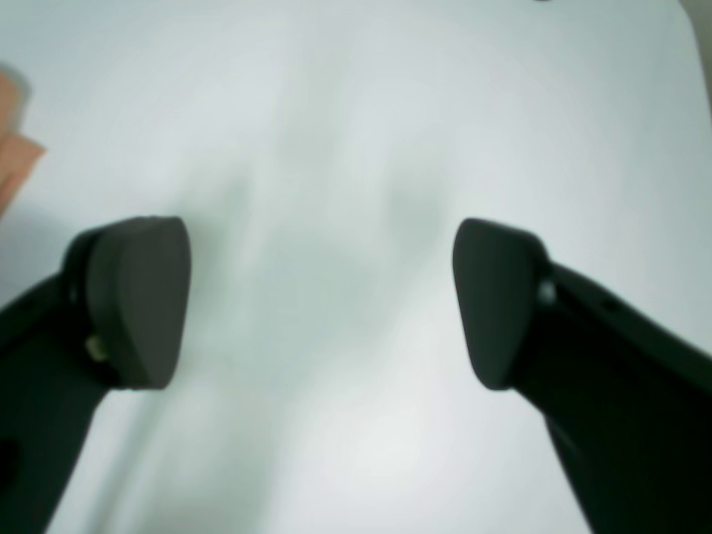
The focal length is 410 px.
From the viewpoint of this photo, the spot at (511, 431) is 0.316 m away.
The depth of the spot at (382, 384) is 0.289 m.
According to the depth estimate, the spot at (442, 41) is 0.376 m from the camera.
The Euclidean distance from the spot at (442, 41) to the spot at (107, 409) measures 0.394 m.
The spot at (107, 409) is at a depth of 0.226 m.
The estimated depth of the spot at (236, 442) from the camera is 0.247 m.
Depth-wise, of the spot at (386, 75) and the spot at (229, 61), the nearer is the spot at (229, 61).
